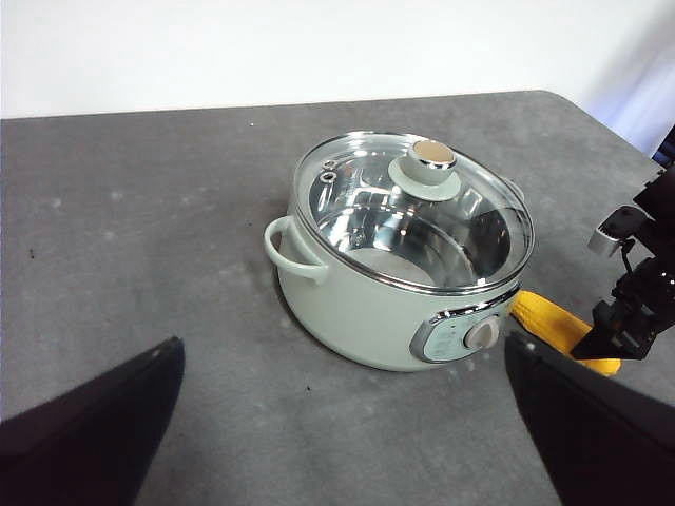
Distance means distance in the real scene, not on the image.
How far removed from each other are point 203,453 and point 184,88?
1.866 ft

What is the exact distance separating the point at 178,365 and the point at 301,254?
29.9cm

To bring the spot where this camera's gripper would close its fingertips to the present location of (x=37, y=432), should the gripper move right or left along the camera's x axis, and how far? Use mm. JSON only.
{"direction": "left", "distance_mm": 52}

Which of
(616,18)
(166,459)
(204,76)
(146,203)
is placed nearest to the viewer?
(166,459)

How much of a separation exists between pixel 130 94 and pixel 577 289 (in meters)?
0.693

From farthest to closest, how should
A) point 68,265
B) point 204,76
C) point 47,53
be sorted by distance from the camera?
1. point 204,76
2. point 47,53
3. point 68,265

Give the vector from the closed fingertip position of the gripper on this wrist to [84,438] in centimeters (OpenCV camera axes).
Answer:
(-4.7, 0.7, -4.5)

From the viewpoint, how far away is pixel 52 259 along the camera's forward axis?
0.507m

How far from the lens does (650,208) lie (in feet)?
1.339

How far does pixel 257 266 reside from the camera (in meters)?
0.554

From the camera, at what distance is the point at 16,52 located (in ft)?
2.020

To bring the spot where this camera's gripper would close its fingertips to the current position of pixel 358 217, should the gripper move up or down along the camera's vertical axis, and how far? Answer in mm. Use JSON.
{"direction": "up", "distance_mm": 70}

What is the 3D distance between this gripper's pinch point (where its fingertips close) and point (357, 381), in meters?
0.352

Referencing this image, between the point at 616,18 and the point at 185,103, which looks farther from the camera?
the point at 616,18

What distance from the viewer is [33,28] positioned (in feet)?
1.990

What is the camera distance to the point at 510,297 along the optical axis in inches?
16.93

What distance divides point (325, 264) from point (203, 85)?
49.5 centimetres

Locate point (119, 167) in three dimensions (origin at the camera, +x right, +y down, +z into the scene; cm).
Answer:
(-29.7, -11.4, 63.4)

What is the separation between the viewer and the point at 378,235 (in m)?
0.590

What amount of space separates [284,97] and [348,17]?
168 mm

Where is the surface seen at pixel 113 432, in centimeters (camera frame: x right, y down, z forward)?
(-4.7, 3.6, 9.7)

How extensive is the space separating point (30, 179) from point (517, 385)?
0.642 m

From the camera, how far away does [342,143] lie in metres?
0.514

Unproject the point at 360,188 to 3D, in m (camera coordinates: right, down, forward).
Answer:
(0.017, -0.074, 0.538)

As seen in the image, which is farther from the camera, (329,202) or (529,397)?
(329,202)

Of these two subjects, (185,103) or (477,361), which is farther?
(185,103)

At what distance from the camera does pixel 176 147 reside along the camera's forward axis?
688mm
